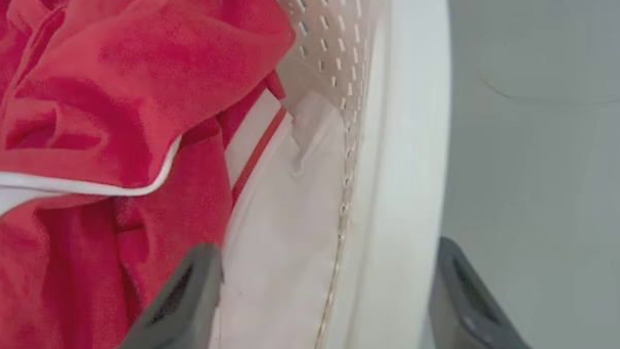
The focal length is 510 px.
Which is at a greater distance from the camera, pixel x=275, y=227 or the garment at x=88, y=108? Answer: pixel x=275, y=227
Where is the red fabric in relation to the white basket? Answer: The red fabric is inside the white basket.
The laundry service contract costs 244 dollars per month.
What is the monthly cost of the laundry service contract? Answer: The laundry service contract costs 244 dollars per month.
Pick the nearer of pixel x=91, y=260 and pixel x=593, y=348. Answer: pixel x=91, y=260
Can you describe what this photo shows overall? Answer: A close-up view looks down at the rim of a white plastic basket with small holes in its side, set against a plain grey surface. Red fabric with white trim and some pale fabric lie inside it. Two dark gripper fingers reach in from the bottom, one on each side of the rim.
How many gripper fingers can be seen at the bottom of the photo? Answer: Two fingers
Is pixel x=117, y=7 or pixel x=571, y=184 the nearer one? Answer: pixel x=117, y=7
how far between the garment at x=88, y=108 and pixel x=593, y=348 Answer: roughly 22.5 centimeters
